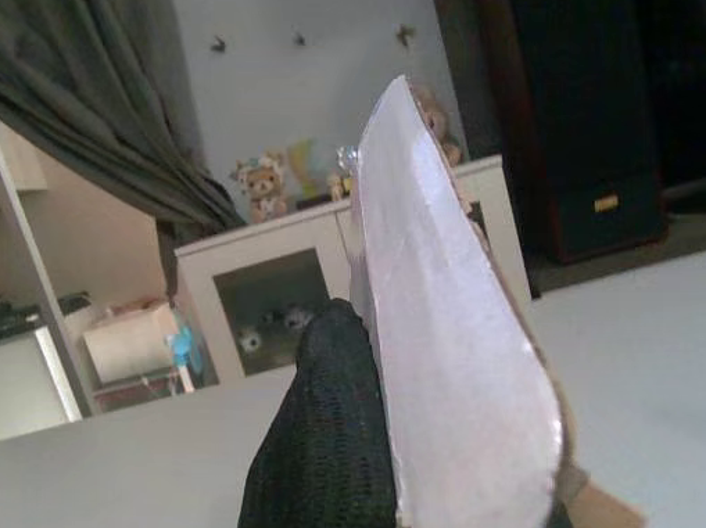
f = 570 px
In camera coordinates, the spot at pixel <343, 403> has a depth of 6.6 cm.
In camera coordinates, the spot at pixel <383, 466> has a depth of 6.2 cm.
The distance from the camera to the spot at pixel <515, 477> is 5.8 cm.
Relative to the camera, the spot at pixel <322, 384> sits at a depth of 6.8 cm.
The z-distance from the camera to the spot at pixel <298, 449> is 6.3 cm.
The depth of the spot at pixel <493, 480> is 5.9 cm.
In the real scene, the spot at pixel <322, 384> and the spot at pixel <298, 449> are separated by 0.9 cm, point to point.
